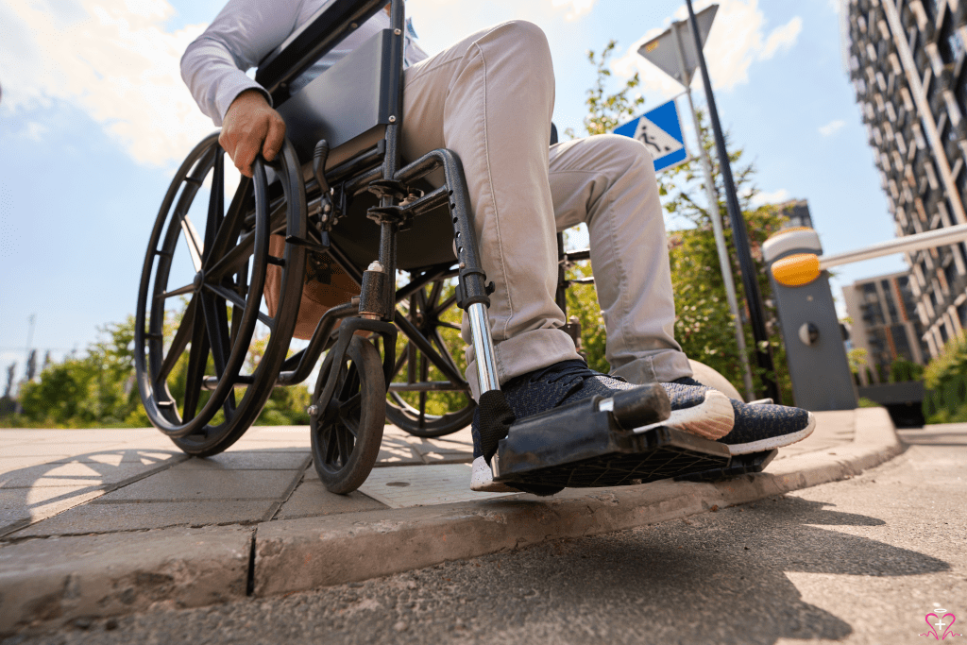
If the black rubber tire seen at (218, 300) and the dark blue sneaker seen at (586, 387) were placed side by side, the bigger would be the black rubber tire.
The distance between the camera and the beige trousers seen at (545, 204) comes out to 0.731 metres.
Judging by eye, the black rubber tire seen at (218, 300) is 1.173 metres from the camera.
